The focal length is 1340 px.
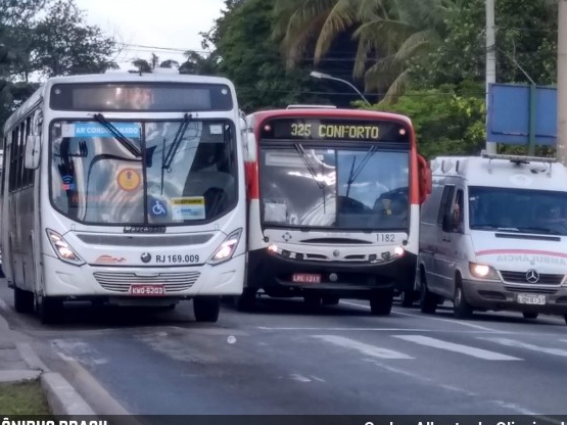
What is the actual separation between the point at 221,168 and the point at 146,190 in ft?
3.31

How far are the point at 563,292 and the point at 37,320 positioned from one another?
26.8 feet

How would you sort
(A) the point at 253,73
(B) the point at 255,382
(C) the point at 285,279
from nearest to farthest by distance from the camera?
(B) the point at 255,382, (C) the point at 285,279, (A) the point at 253,73

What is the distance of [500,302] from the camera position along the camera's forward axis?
69.4 feet

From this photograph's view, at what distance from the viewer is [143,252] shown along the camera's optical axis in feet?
54.5

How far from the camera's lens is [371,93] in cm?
5016

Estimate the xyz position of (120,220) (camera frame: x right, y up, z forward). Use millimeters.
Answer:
(-2041, -96, 16750)

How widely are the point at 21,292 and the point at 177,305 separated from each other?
2908 millimetres

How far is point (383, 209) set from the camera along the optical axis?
66.6 feet

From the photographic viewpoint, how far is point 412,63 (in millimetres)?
41967

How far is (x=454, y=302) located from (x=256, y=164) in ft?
14.8

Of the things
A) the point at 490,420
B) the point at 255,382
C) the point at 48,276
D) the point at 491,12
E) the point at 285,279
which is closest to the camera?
the point at 490,420

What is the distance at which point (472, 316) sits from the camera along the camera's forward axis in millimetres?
22875

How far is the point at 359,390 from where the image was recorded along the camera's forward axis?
1156cm

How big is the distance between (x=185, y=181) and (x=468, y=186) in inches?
265

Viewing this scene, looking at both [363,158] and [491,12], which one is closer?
[363,158]

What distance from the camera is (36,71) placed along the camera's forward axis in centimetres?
6220

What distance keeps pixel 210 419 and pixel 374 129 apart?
439 inches

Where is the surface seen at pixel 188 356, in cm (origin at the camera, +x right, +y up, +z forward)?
(-99, -150, 1400)

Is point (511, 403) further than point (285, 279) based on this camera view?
No

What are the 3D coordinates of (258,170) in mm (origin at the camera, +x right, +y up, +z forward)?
(-372, 644, 20355)

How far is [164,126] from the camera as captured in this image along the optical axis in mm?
17132

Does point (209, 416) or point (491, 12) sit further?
point (491, 12)
